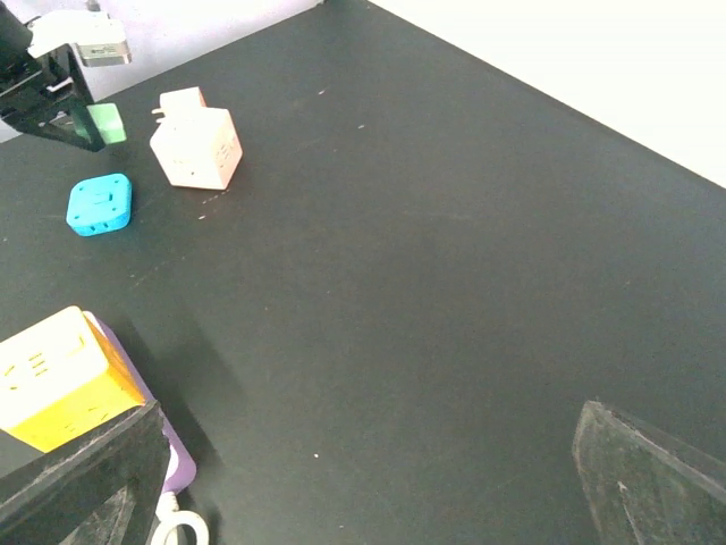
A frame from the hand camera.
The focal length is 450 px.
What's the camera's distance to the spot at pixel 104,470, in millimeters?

78 millimeters

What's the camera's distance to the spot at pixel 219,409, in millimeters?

328 millimeters

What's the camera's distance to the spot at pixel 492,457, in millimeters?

299 millimeters

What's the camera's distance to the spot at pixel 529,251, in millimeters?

393 millimeters

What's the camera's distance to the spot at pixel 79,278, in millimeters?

404 millimeters

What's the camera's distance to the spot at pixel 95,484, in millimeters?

76 millimeters

